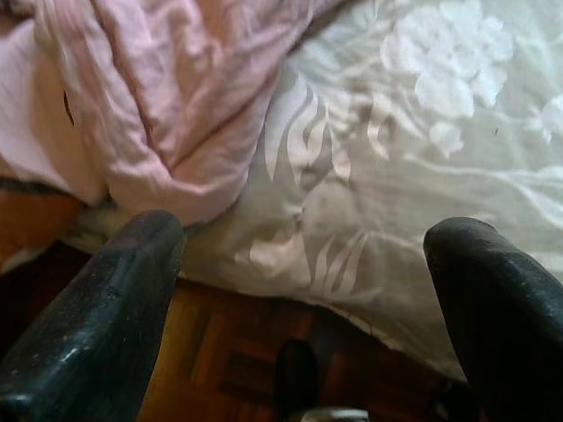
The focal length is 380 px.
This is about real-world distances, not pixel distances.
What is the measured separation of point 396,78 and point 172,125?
0.158 meters

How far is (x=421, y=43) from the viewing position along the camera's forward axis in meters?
0.265

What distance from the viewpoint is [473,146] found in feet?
0.812

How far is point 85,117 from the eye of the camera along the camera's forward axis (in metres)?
0.202

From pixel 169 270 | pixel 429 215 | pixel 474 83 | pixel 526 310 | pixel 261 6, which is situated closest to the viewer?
pixel 526 310

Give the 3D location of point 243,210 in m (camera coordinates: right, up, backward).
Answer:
(-0.025, 0.001, -0.243)

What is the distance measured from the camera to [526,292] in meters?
0.062

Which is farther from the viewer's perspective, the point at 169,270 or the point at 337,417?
the point at 337,417

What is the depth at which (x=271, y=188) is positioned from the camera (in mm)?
242

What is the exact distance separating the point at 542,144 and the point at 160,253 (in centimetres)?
27.4

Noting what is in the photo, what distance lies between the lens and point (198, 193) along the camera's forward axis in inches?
8.54

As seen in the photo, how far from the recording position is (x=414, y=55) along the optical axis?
0.861 feet

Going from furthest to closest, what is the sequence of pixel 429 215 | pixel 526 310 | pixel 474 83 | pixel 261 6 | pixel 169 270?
pixel 474 83
pixel 429 215
pixel 261 6
pixel 169 270
pixel 526 310

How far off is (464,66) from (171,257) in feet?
0.858

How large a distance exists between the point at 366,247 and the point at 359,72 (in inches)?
4.91

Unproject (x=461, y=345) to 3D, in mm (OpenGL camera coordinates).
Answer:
(41, -31, -82)

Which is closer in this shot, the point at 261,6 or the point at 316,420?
the point at 261,6

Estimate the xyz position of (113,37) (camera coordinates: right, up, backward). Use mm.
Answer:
(-89, 92, -191)

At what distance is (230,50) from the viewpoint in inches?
7.40

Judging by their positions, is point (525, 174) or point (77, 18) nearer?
point (77, 18)

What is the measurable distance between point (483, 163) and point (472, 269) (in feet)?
0.655

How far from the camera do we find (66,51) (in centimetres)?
19.3

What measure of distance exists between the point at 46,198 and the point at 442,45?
29.2 centimetres
